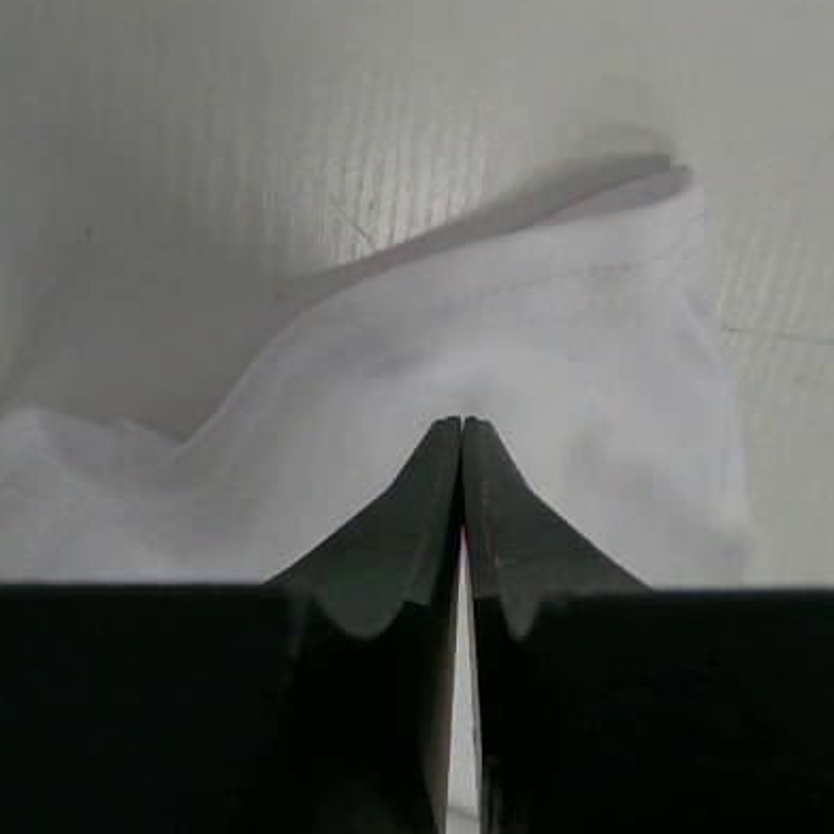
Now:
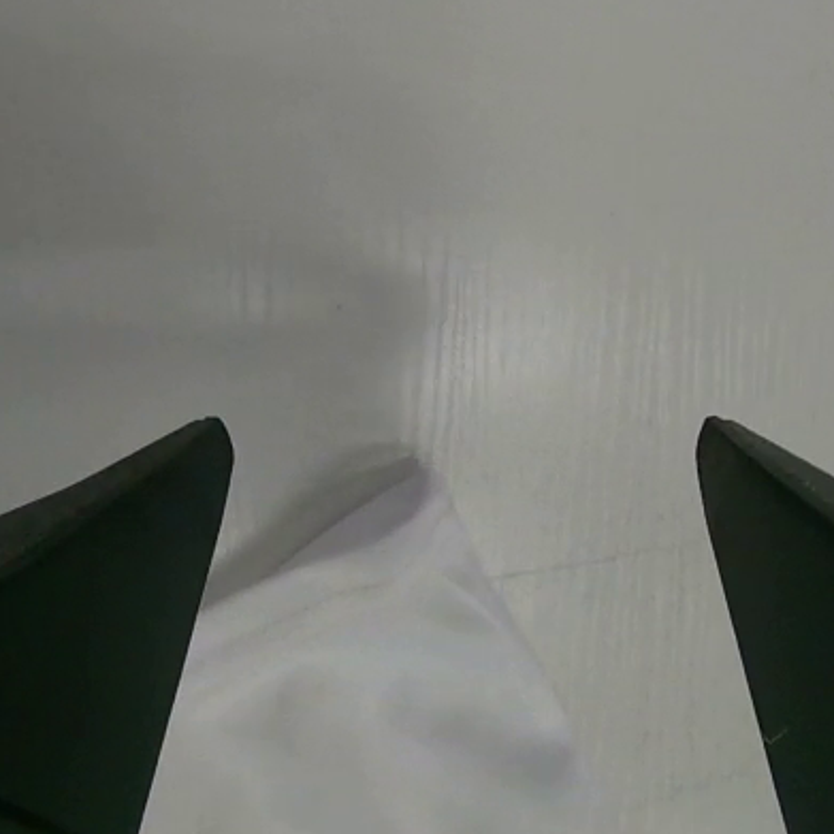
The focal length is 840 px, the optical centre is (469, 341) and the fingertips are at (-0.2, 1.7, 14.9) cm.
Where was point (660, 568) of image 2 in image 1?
out of view
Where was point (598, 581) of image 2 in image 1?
[815, 365]
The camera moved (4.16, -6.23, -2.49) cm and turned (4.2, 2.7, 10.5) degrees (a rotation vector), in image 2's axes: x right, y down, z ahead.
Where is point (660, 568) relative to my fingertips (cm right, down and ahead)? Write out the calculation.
Same point in image 1: out of view, so can't triangulate
Depth ~ 24.7 cm
Right of the camera = (x - centre x) * depth / focal length = (660 - 469) * 24.7 / 840 = 5.6 cm
Down from the camera = (y - centre y) * depth / focal length = (568 - 341) * 24.7 / 840 = 6.7 cm
Offset = (right, down, depth) - fingertips = (5.6, 6.7, 24.7) - (-0.2, 1.7, 14.9) = (5.8, 5.0, 9.8) cm
Is that point where the fingertips would close? no
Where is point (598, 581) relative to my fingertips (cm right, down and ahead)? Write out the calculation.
Same point in image 1: (815, 365)
Lens distortion: small
Without the rotation = (815, 365) rotated by (-4.2, -2.7, -10.5) degrees = (775, 367)
Shift in y = 367 - 581 = -214 px
Pixels from centre = 367 - 341 = 26 px
Depth = (focal length * move down - pixels from centre * move ahead) / shift = (840 * (-6.23) - 26 * (-2.49)) / (-214) = (-5233.2 - (-64.74)) / (-214) = -5168.46 / (-214) = 24.2 cm
Right of the camera = (x - centre x) * depth / focal length = (598 - 469) * 24.2 / 840 = 3.7 cm
Down from the camera = (y - centre y) * depth / focal length = (581 - 341) * 24.2 / 840 = 6.9 cm
Offset = (right, down, depth) - fingertips = (3.7, 6.9, 24.2) - (-0.2, 1.7, 14.9) = (3.9, 5.2, 9.3) cm
Is that point where the fingertips would close? no
